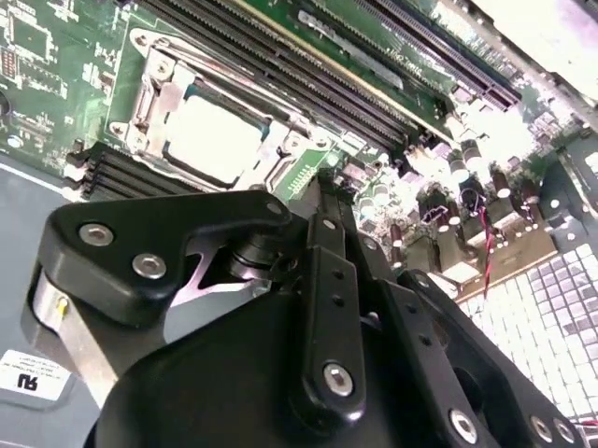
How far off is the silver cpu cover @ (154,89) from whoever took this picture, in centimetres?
17.2
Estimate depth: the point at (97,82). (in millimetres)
179
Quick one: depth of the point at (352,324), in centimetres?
7.7
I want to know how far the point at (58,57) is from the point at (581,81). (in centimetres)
20.3
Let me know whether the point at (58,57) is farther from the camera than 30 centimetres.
No.
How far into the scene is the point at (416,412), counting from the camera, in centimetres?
6.7
